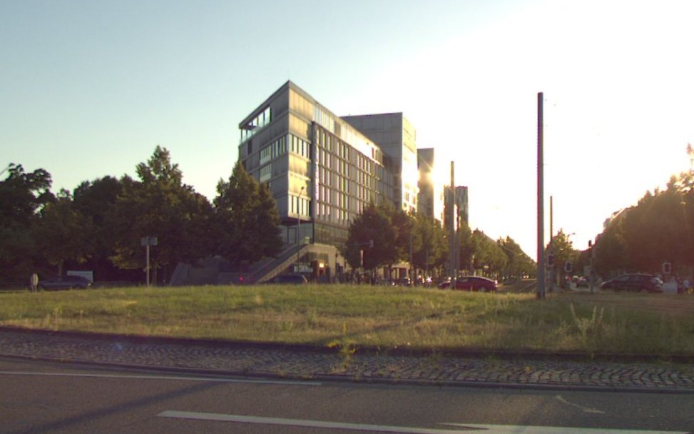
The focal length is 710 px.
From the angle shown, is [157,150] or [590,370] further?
[157,150]

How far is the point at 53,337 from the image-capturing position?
1273 cm

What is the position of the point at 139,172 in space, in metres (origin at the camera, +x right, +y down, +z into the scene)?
(-20.19, -4.21, 67.73)

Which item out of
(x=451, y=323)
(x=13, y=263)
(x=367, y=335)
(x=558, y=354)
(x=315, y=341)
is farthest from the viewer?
(x=13, y=263)

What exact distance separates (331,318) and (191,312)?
145 inches

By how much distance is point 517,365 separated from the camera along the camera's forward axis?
31.9ft

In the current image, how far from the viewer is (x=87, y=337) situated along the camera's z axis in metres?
12.5

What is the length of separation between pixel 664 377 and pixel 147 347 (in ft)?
24.2

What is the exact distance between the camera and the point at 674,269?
254ft

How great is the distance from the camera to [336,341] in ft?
36.7

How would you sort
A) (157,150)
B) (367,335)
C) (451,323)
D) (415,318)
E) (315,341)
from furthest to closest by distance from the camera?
(157,150)
(415,318)
(451,323)
(367,335)
(315,341)

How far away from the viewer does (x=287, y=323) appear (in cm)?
1494

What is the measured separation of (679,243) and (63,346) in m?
74.8

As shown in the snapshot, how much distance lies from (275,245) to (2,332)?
57.5 meters

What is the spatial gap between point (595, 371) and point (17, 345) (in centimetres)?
900

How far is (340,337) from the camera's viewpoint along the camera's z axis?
12009 mm

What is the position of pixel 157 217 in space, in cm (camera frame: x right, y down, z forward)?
(-1827, 3, 6706)

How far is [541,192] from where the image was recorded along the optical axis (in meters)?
30.6

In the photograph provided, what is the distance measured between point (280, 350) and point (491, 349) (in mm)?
3167

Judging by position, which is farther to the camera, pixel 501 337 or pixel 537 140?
pixel 537 140

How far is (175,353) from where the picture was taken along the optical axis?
10496 millimetres

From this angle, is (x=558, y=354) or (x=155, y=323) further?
(x=155, y=323)

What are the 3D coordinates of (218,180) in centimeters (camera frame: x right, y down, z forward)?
(-1314, -365, 7167)
